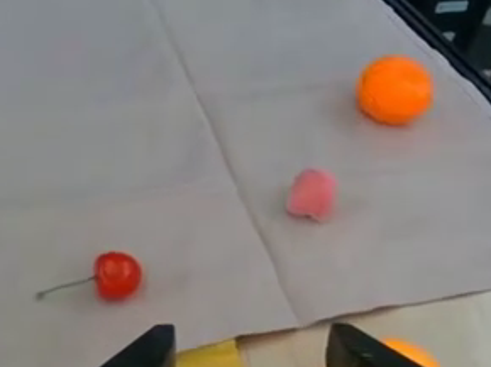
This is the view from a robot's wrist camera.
Can you confirm whether the orange ball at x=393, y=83 is wider than 2.2 centimetres? yes
Assuming the camera doesn't move, which way should the orange ball be pushed sideways so it sits in the horizontal centre of the image? left
